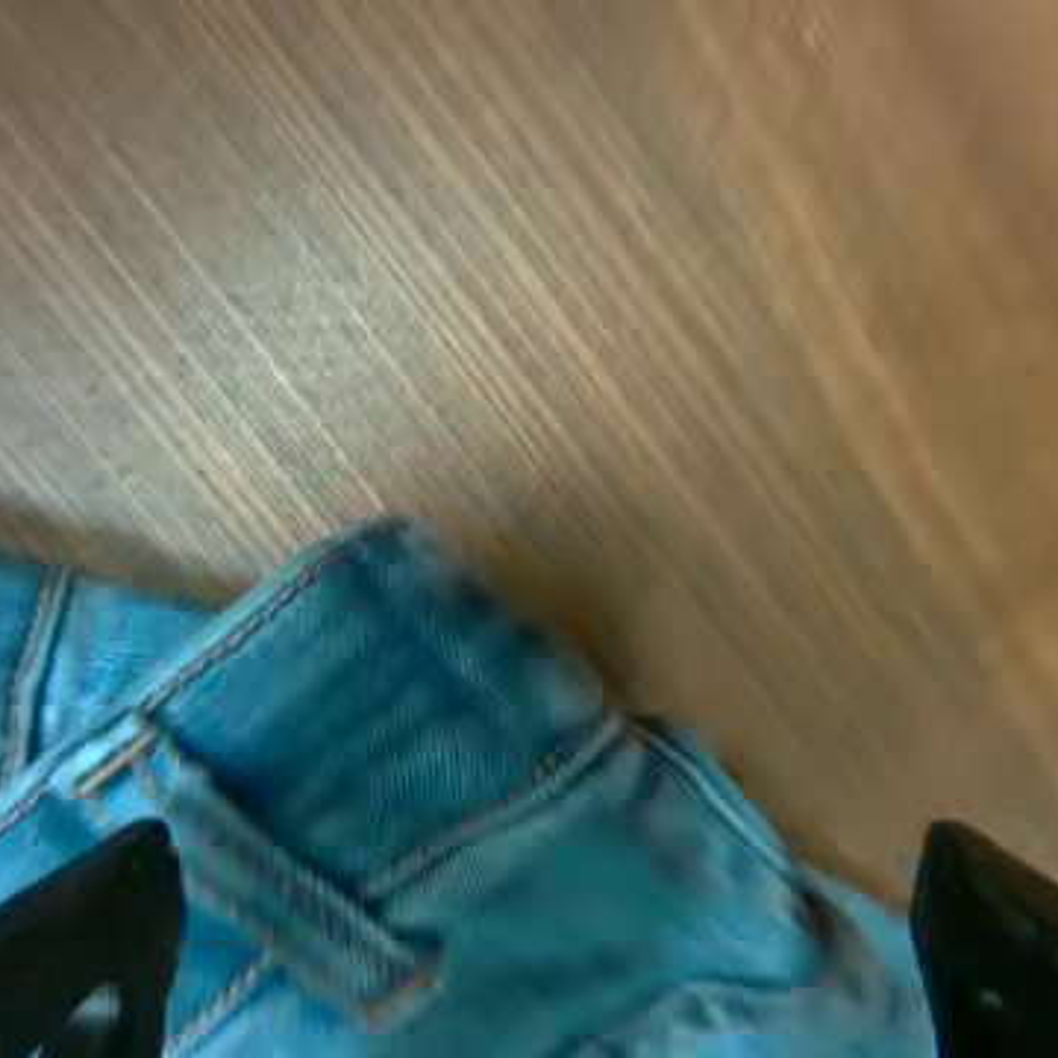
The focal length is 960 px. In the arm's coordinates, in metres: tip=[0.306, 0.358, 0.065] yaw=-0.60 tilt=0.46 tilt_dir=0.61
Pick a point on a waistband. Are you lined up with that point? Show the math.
Waistband: at (351, 794)
Where the gripper would land: (486, 723)
Offset right in the image: about -0.022 m
Offset up in the image: about -0.012 m
Image right, in the arm's axes = (cos(yaw), sin(yaw)) = (cos(-0.60), sin(-0.60)) = (0.825, -0.565)
Image up, in the arm's axes = (-sin(yaw), cos(yaw)) = (0.565, 0.825)
Move = offset right * image right + offset up * image up = -0.022 * (0.825, -0.565) + (-0.012) * (0.565, 0.825) = (-0.025, 0.003) m
Target = tip + move = (0.306, 0.358) + (-0.025, 0.003) = (0.281, 0.361) m
Distance to move = sqrt((-0.025)^2 + 0.003^2) = 0.025 m
Lined up (within 0.02 m)? 0.025 >= 0.02, so no
